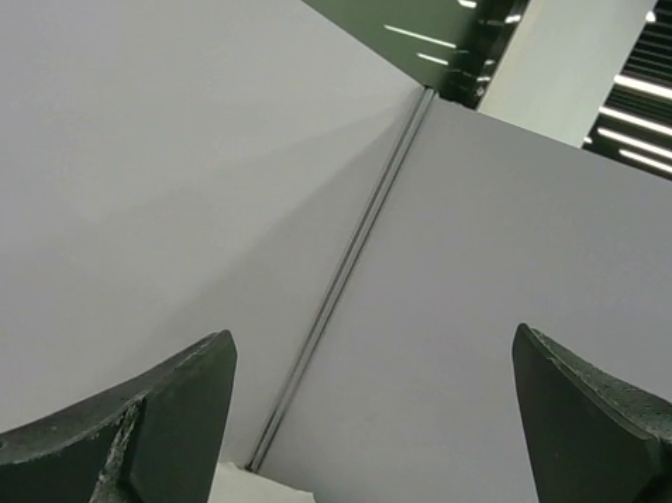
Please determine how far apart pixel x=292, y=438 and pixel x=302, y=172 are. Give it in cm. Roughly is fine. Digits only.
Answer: 61
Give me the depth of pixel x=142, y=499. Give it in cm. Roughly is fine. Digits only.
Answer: 9
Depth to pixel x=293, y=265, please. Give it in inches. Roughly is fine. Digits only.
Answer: 44
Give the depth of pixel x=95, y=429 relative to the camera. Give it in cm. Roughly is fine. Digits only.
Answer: 8
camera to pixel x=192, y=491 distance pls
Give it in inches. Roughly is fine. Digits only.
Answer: 5
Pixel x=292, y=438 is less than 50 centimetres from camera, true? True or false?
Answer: false
